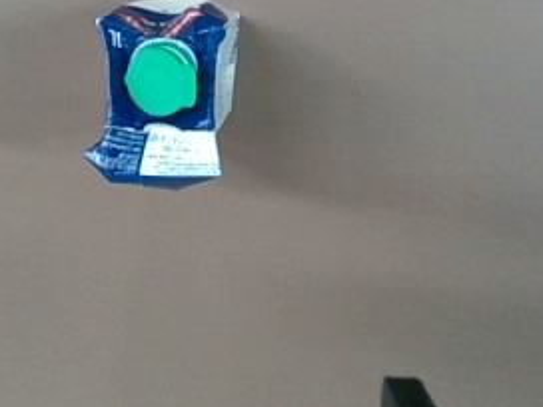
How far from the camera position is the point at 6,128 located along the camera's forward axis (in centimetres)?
53.6

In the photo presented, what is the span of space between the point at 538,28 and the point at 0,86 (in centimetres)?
37.2

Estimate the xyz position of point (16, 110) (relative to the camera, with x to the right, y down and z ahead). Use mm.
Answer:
(-181, -66, 532)

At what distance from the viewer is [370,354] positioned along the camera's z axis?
592 millimetres

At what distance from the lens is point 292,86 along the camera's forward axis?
532 mm

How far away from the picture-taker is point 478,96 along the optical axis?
53.7cm

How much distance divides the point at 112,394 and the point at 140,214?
14.5 centimetres

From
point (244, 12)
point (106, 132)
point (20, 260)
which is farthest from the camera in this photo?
point (20, 260)

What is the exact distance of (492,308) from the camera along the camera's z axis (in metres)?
0.583

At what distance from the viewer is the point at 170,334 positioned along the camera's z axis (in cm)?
58.4

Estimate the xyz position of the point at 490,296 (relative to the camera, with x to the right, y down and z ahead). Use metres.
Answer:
(0.156, 0.065, 0.580)

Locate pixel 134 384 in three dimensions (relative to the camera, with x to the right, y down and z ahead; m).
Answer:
(-0.104, 0.135, 0.595)

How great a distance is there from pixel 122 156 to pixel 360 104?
0.787 ft

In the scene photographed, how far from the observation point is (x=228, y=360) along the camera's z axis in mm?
591

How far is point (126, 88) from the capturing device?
0.337 metres

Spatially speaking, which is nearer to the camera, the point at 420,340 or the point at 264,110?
the point at 264,110

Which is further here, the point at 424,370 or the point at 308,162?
the point at 424,370

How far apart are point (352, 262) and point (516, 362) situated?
0.143 meters

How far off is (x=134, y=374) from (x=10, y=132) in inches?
8.02

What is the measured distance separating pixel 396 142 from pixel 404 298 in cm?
11.6

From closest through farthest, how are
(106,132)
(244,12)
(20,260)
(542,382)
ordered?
(106,132)
(244,12)
(20,260)
(542,382)

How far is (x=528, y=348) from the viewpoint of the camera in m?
0.593

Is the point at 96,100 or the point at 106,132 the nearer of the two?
the point at 106,132
